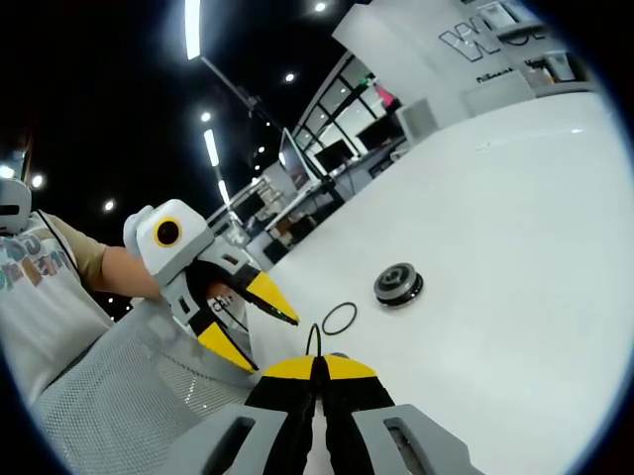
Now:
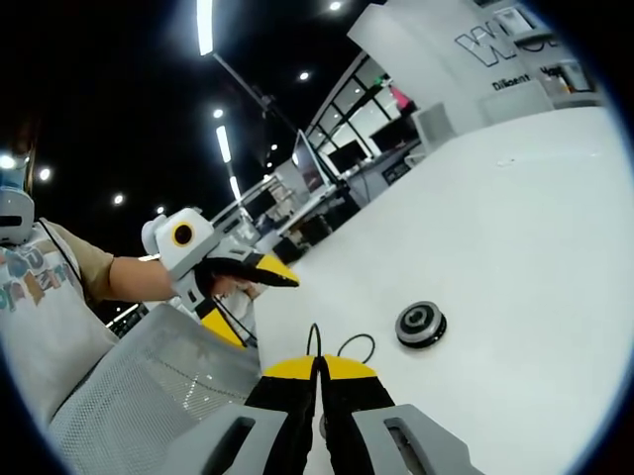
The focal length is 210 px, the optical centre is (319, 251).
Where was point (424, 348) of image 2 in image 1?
[401, 305]
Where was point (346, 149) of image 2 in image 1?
[332, 149]
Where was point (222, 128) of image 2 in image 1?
[210, 131]
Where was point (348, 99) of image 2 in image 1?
[334, 99]
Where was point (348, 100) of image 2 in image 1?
[334, 100]
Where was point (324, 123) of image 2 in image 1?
[311, 124]
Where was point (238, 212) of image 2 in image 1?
[227, 216]
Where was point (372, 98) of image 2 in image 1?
[358, 97]
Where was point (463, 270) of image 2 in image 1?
[438, 238]
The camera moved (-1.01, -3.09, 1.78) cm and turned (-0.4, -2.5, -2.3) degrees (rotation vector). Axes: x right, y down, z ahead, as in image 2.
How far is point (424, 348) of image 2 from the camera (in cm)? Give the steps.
In image 1: (401, 305)
Lens distortion: too large to triangulate
Estimated depth: about 14.5 cm
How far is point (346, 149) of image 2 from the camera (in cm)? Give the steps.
In image 1: (332, 149)
Lens distortion: too large to triangulate
Estimated depth: about 243.8 cm
